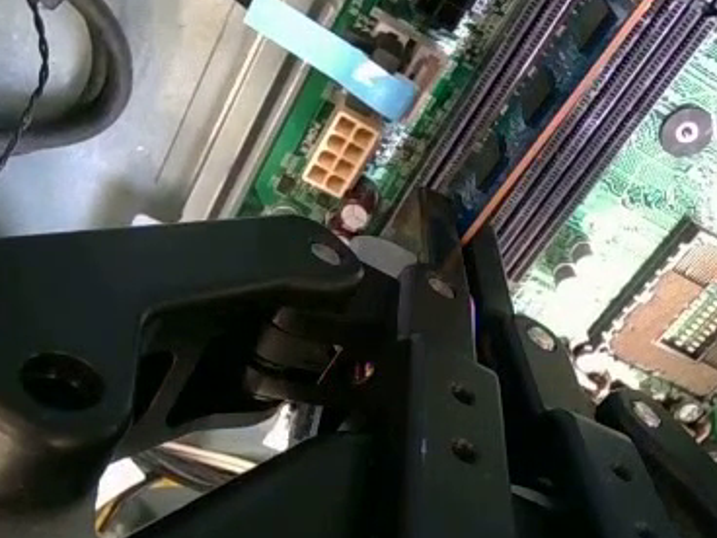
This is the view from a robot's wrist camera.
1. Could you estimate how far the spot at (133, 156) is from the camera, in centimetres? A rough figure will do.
20 cm
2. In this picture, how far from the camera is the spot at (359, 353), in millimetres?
111 mm
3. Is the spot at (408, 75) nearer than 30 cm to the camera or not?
yes
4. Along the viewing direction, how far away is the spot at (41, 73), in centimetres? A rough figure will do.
18 cm
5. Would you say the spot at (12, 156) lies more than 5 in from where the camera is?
yes
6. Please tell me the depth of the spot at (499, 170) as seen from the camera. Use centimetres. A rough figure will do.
17 cm
